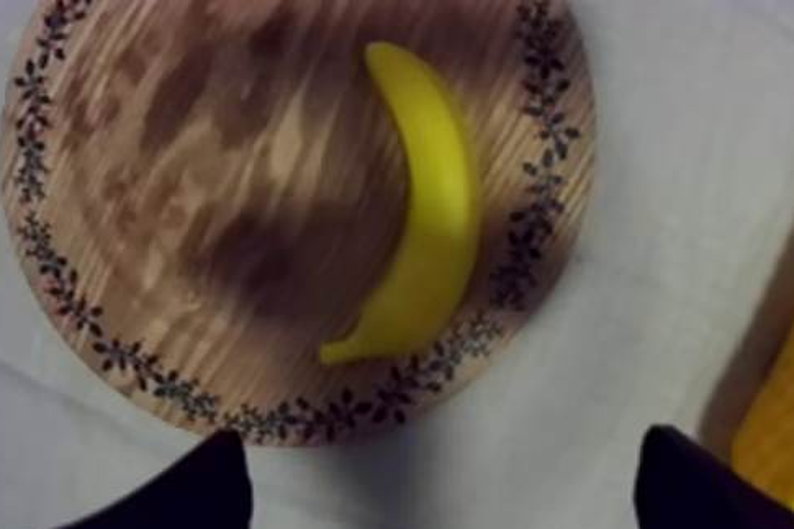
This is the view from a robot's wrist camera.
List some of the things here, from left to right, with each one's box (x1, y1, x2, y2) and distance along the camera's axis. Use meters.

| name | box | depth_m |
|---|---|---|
| round wooden board | [0, 0, 594, 445] | 0.284 |
| yellow banana | [319, 43, 481, 365] | 0.265 |

